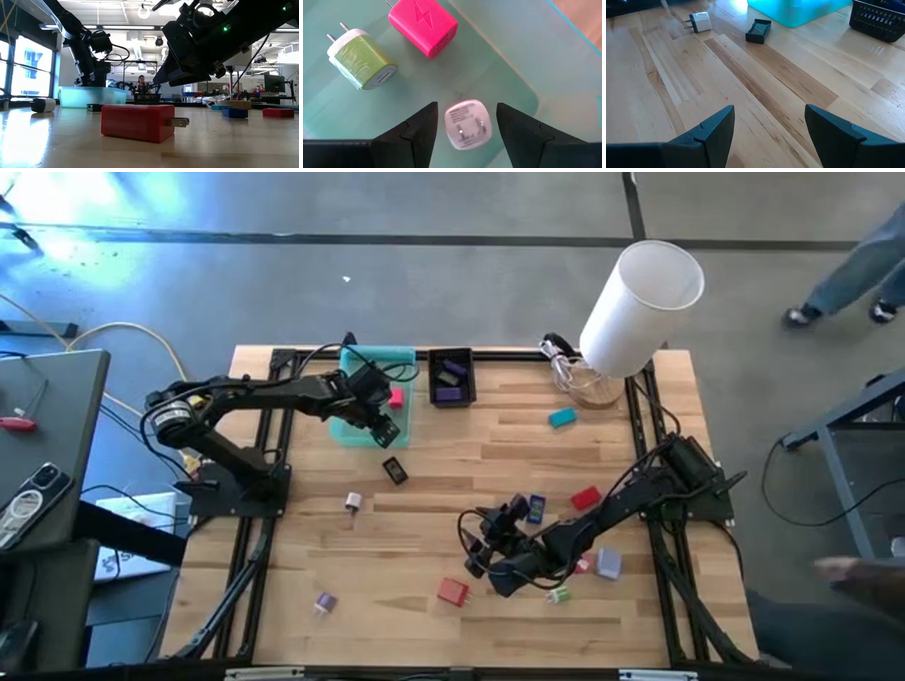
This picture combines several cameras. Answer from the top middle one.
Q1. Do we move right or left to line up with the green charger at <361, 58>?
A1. left

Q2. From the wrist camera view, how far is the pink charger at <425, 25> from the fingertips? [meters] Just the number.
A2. 0.069

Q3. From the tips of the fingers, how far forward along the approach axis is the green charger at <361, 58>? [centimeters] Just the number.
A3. 1.1

